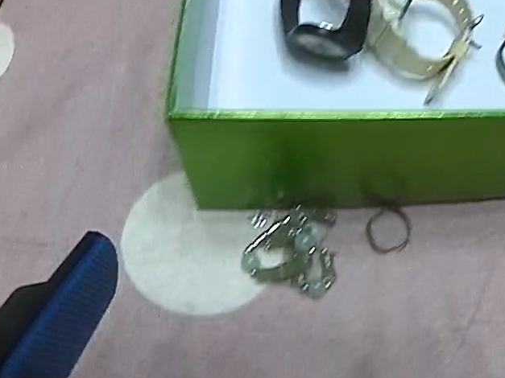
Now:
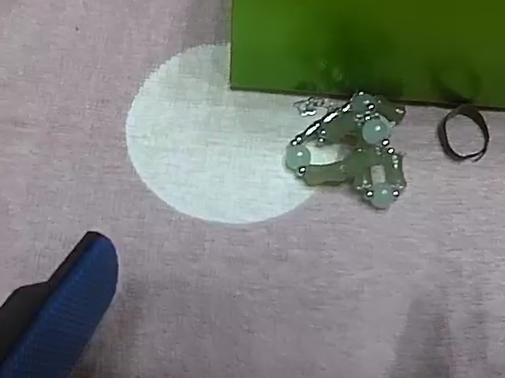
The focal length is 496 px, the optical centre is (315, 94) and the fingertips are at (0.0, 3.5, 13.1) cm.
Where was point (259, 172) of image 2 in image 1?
[222, 274]
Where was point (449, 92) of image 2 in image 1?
[376, 197]
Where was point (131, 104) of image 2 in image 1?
[124, 226]
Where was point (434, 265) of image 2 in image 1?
[363, 338]
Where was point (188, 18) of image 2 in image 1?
[163, 148]
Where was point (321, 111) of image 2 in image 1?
[269, 222]
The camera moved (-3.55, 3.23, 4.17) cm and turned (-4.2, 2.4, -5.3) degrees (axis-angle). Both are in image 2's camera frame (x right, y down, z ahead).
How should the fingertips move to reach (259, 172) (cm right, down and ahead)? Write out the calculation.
Same point in image 1: (222, 274)
Lens distortion: too large to triangulate
Estimated depth ~ 15.8 cm
Right of the camera = (x - centre x) * depth / focal length = (259 - 315) * 15.8 / 496 = -1.8 cm
Down from the camera = (y - centre y) * depth / focal length = (172 - 94) * 15.8 / 496 = 2.5 cm
Offset = (right, down, depth) - fingertips = (-1.8, 2.5, 15.8) - (0.0, 3.5, 13.1) = (-1.8, -1.0, 2.7) cm
Is that point where the fingertips would close? no
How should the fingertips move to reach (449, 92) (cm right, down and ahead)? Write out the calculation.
Same point in image 1: (376, 197)
Lens distortion: small
Corrected for the turn = (376, 197) rotated by (4.2, -2.4, 5.3) degrees = (346, 163)
Disparity in x = 346 - 449 = -103 px
Pixels from centre = 346 - 315 = 31 px
Depth = (focal length * move right - pixels from centre * move ahead) / disparity = (496 * (-3.55) - 31 * 4.17) / (-103) = (-1760.8 - 129.27) / (-103) = -1890.07 / (-103) = 18.4 cm
Right of the camera = (x - centre x) * depth / focal length = (449 - 315) * 18.4 / 496 = 5.0 cm
Down from the camera = (y - centre y) * depth / focal length = (92 - 94) * 18.4 / 496 = -0.1 cm
Offset = (right, down, depth) - fingertips = (5.0, -0.1, 18.4) - (0.0, 3.5, 13.1) = (5.0, -3.6, 5.3) cm
Is that point where the fingertips would close? no
